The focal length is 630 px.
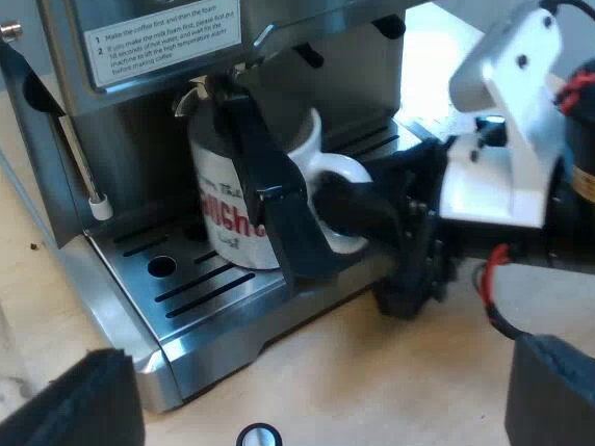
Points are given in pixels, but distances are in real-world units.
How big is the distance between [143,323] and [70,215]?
0.098m

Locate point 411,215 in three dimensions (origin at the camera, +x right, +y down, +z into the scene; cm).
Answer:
(6.3, -0.4, 34.7)

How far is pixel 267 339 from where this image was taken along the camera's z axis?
1.407ft

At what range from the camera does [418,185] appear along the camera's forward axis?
1.179 feet

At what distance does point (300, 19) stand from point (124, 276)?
0.212m

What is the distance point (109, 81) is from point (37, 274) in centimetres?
28.0

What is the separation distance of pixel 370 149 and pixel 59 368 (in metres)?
0.292

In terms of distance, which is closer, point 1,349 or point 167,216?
point 1,349

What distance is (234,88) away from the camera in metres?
0.329

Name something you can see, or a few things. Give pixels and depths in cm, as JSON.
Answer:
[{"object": "mug", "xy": [226, 191], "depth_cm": 37.9}, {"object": "slotted steel drip tray", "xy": [189, 296], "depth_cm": 41.2}, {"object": "pale wooden bench", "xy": [383, 378], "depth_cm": 43.9}, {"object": "espresso machine", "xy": [132, 108], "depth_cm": 40.2}, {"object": "white label", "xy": [163, 35], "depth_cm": 26.2}, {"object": "thin steam wand", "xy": [77, 155], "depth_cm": 38.9}]

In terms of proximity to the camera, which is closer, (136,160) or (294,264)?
(294,264)

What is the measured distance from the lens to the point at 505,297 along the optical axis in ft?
1.629

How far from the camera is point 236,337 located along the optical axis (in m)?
0.405

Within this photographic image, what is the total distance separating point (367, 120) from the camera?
557 mm

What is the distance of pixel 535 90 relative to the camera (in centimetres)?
30.1

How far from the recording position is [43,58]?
0.256 meters

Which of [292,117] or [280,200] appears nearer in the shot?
[280,200]

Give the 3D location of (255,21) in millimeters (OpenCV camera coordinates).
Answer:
(-19, -90, 289)
